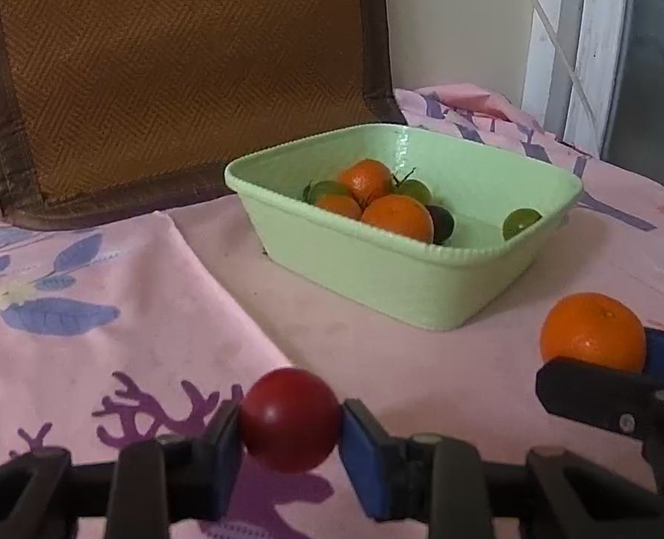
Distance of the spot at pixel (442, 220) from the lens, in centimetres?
Approximately 33.2 cm.

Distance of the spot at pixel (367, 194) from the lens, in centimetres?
Approximately 35.3 cm.

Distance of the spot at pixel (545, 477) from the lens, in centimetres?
Approximately 8.6 cm.

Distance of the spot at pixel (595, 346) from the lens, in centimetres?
Approximately 15.8 cm.

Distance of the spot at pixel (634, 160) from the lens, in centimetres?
Approximately 60.7 cm.

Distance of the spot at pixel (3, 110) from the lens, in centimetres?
Approximately 37.9 cm.

